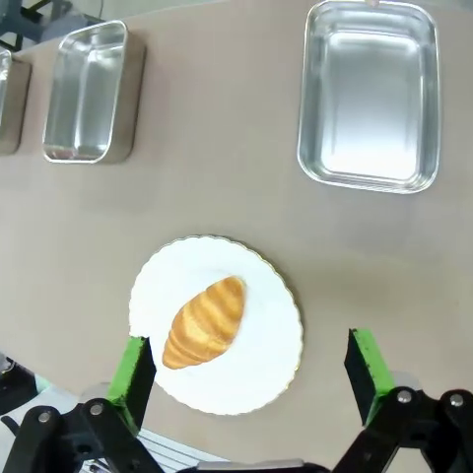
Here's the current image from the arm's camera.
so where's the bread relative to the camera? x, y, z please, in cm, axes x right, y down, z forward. [-2.9, 8.7, 37.9]
